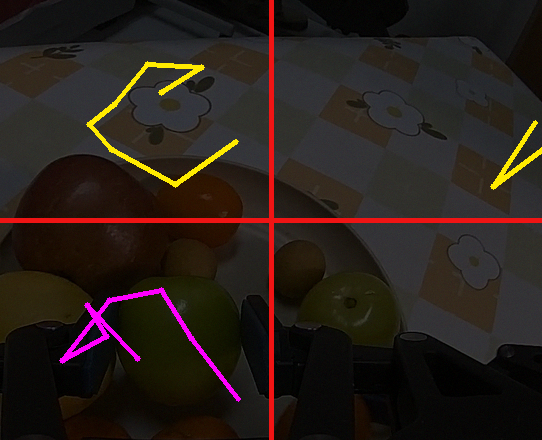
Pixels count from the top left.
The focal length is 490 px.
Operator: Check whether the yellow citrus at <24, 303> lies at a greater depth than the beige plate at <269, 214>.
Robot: nope
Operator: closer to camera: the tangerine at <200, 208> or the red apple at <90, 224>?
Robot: the red apple
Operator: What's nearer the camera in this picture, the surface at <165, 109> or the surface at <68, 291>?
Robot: the surface at <68, 291>
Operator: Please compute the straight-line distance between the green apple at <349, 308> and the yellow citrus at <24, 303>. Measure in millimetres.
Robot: 128 mm
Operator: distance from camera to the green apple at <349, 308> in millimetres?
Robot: 201 mm
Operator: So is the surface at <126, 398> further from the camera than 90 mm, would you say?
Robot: yep
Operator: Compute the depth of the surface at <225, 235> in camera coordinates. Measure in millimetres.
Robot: 234 mm
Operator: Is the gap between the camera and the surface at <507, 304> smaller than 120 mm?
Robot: nope
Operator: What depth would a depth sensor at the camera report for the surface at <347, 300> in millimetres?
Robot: 203 mm
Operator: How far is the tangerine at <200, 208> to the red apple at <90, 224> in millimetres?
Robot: 62 mm
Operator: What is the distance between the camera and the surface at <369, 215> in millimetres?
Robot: 300 mm
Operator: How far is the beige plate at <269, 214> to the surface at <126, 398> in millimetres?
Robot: 124 mm
